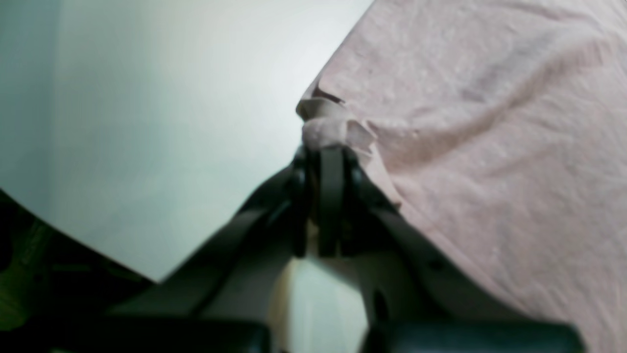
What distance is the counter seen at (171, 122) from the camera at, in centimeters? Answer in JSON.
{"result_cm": 16.3}
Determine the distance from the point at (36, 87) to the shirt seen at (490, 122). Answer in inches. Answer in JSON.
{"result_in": 11.8}
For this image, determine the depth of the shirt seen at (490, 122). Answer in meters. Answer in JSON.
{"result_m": 0.197}
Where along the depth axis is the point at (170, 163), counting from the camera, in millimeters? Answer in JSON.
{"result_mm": 159}
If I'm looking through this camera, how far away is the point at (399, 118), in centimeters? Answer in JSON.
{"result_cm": 18.4}
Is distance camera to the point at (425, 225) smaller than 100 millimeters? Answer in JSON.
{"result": false}
